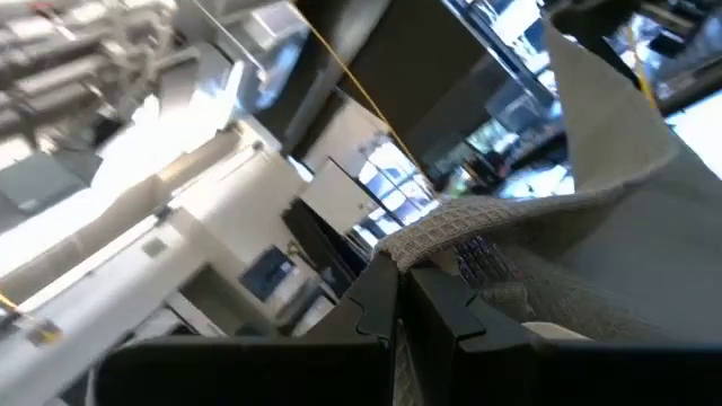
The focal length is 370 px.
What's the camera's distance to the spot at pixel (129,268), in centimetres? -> Approximately 387.3 cm.
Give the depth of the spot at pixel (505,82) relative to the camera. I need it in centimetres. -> Approximately 293.6 cm.
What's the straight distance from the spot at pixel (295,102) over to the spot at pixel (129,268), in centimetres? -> Approximately 252.9 cm.
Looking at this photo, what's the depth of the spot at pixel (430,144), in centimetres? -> Approximately 338.7 cm.
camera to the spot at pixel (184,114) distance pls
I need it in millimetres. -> Approximately 2788 mm.
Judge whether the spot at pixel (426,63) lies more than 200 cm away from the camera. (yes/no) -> Yes.
